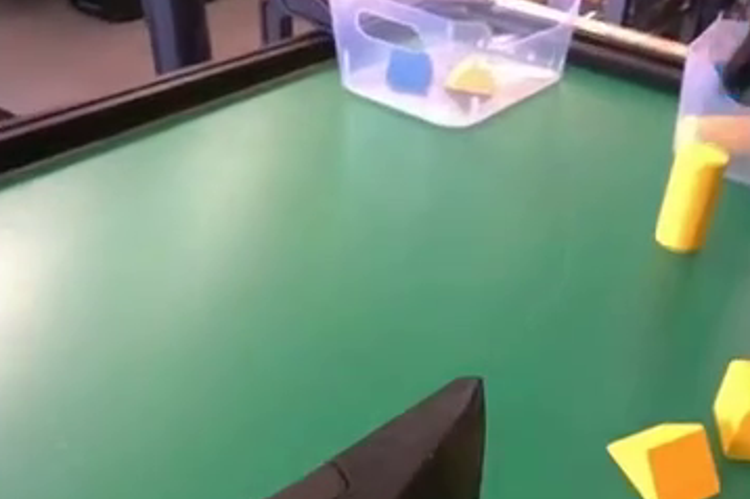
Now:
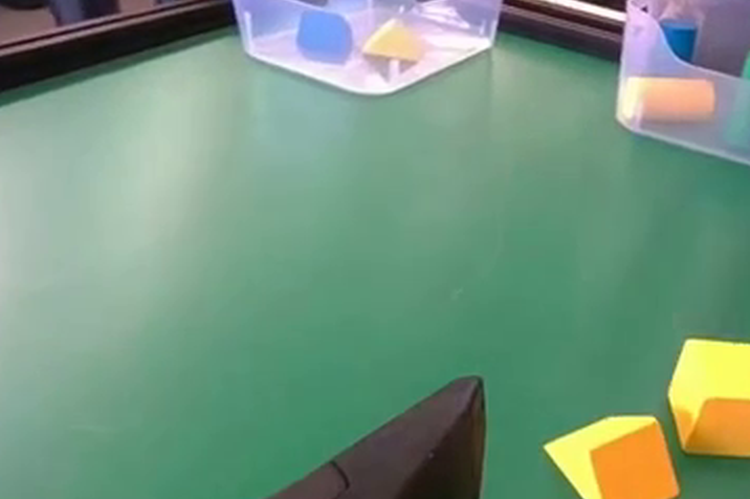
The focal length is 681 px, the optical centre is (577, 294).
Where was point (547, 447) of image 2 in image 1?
[610, 446]
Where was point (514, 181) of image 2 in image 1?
[579, 209]
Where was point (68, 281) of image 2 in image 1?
[208, 290]
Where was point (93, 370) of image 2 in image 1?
[234, 365]
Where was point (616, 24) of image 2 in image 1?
[676, 59]
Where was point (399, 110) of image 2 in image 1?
[476, 141]
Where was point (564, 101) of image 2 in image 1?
[625, 134]
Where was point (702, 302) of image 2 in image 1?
[749, 326]
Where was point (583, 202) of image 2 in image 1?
[641, 230]
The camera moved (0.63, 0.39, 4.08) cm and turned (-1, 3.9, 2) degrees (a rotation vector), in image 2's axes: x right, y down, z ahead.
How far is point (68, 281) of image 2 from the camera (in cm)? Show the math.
In image 1: (208, 290)
Lens distortion: too large to triangulate
Estimated depth ≈ 27.0 cm
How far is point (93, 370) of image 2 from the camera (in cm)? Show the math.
In image 1: (234, 365)
Lens distortion: small
Without the rotation = (234, 365) rotated by (1, -3.9, -2) degrees = (177, 369)
Disparity in x = 177 - 93 = 84 px
Pixels from centre = 177 - 577 = -400 px
Depth = (focal length · move right - pixels from centre · move ahead) / disparity = (681 · 0.63 - (-400) · 4.08) / 84 = (429.03 - (-1632)) / 84 = 2061.03 / 84 = 24.5 cm
